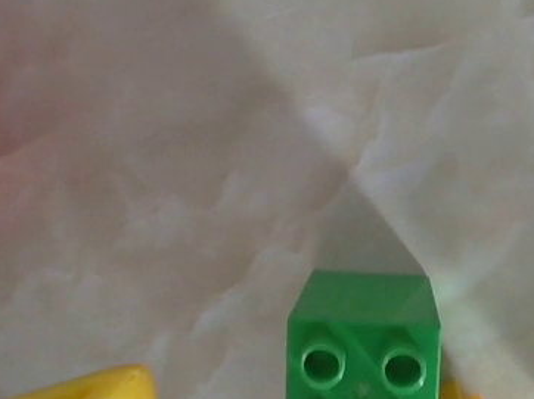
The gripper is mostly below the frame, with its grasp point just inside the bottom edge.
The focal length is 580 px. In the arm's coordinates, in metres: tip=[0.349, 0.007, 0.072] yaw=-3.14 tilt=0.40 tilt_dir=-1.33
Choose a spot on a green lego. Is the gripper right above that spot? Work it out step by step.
Green lego: at (365, 332)
Going straight down, the gripper lands at: (363, 344)
Error right in the picture ≈ 0.000 m
Error up in the picture ≈ 0.002 m
Picture right, in the arm's axes = (cos(yaw), sin(yaw)) = (cos(-3.14), sin(-3.14)) = (-1.000, -0.002)
Picture up, in the arm's axes = (-sin(yaw), cos(yaw)) = (0.002, -1.000)
Move = error right × picture right + error up × picture up = 0.000 × (-1.000, -0.002) + 0.002 × (0.002, -1.000) = (0.000, -0.002) m
Goal = tip + move = (0.349, 0.007) + (0.000, -0.002) = (0.349, 0.005) m
Distance to move = √(0.000² + (-0.002)²) = 0.002 m
Lined up (within 0.02 m)? 0.002 < 0.02, so yes
